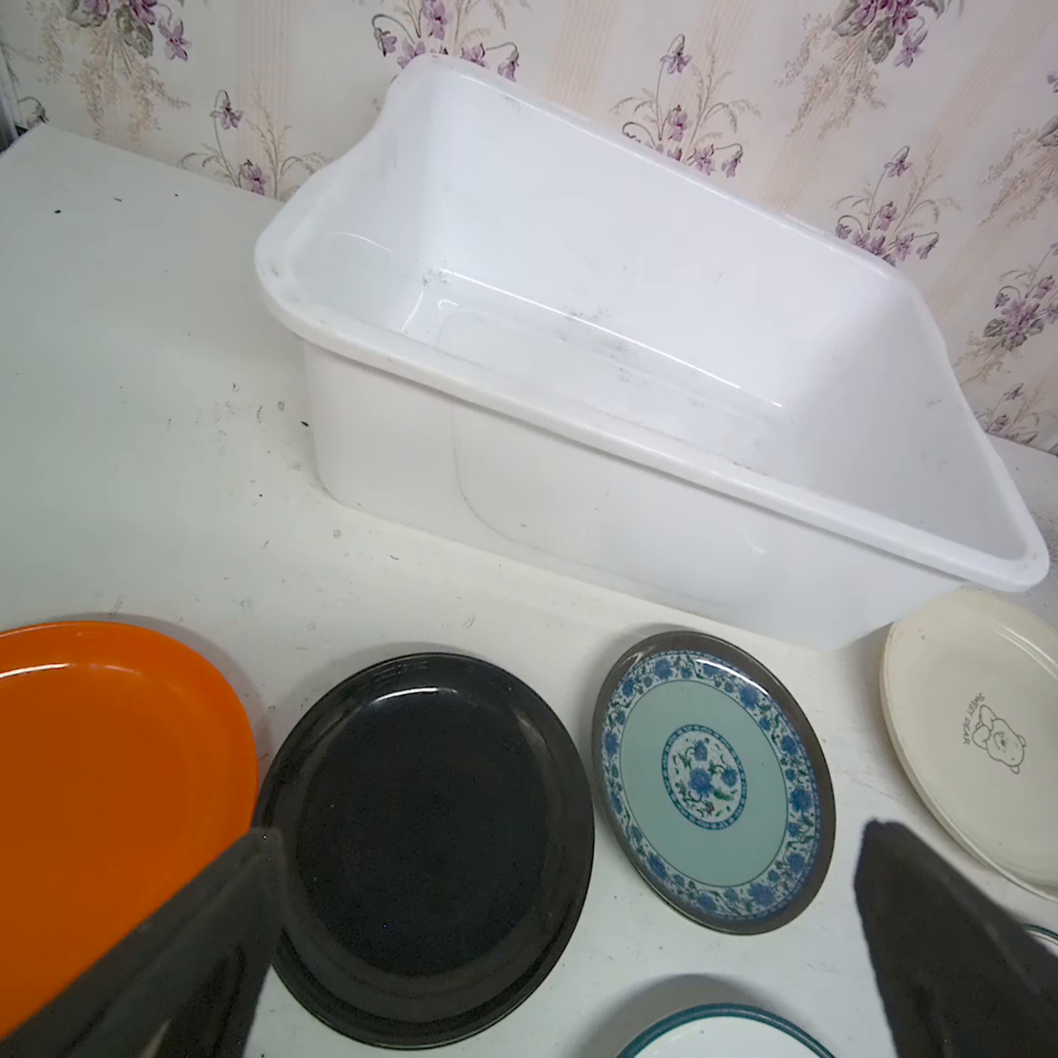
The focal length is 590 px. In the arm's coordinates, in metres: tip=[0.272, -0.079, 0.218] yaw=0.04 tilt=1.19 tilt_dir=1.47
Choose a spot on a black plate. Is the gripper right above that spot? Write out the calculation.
Black plate: at (425, 795)
Going straight down, the gripper lands at: (414, 975)
Gap right in the image ≈ -0.006 m
Gap up in the image ≈ 0.064 m
Image right, in the arm's axes = (cos(yaw), sin(yaw)) = (cos(0.04), sin(0.04)) = (0.999, 0.040)
Image up, in the arm's axes = (-sin(yaw), cos(yaw)) = (-0.040, 0.999)
Move = gap right × image right + gap up × image up = -0.006 × (0.999, 0.040) + 0.064 × (-0.040, 0.999) = (-0.009, 0.064) m
Goal = tip + move = (0.272, -0.079) + (-0.009, 0.064) = (0.263, -0.015) m
Distance to move = √((-0.009)² + 0.064²) = 0.065 m
Lined up (within 0.02 m)? 0.065 ≥ 0.02, so no
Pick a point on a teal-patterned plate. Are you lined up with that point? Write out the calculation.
Teal-patterned plate: at (707, 755)
Going straight down, the gripper lands at: (414, 975)
Gap right in the image ≈ 0.151 m
Gap up in the image ≈ 0.102 m
Image right, in the arm's axes = (cos(yaw), sin(yaw)) = (cos(0.04), sin(0.04)) = (0.999, 0.040)
Image up, in the arm's axes = (-sin(yaw), cos(yaw)) = (-0.040, 0.999)
Move = gap right × image right + gap up × image up = 0.151 × (0.999, 0.040) + 0.102 × (-0.040, 0.999) = (0.147, 0.108) m
Goal = tip + move = (0.272, -0.079) + (0.147, 0.108) = (0.419, 0.029) m
Distance to move = √(0.147² + 0.108²) = 0.182 m
Lined up (within 0.02 m)? 0.182 ≥ 0.02, so no
